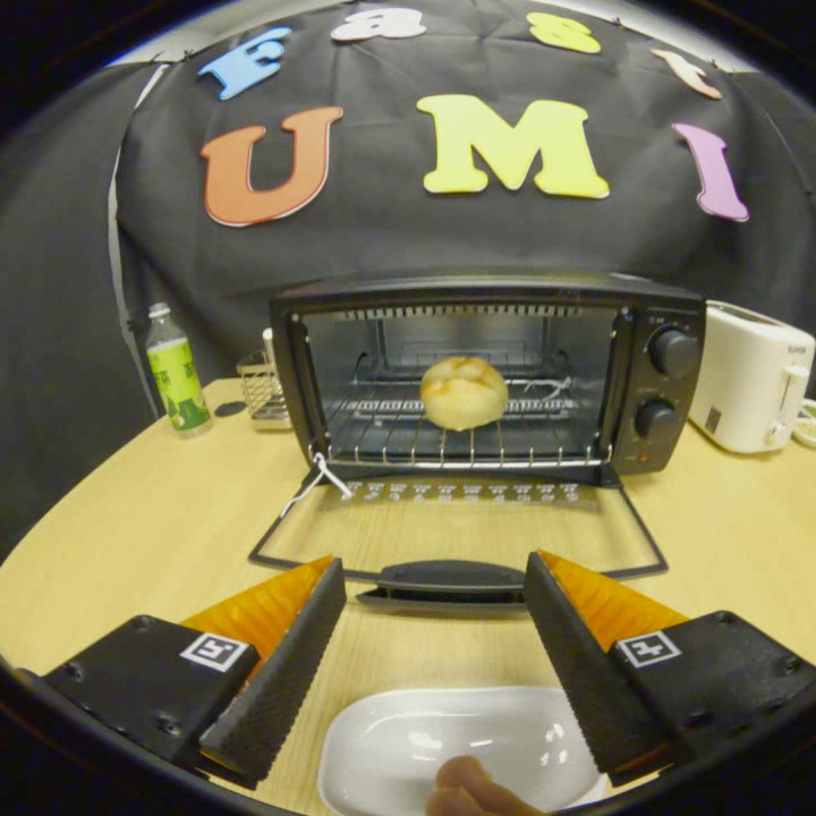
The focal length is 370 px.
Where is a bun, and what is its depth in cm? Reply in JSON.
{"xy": [464, 392], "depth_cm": 26.4}
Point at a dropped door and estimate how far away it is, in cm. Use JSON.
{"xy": [457, 542], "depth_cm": 25.8}
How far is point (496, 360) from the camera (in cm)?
45.8
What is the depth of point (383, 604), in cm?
19.0
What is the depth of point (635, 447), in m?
0.270
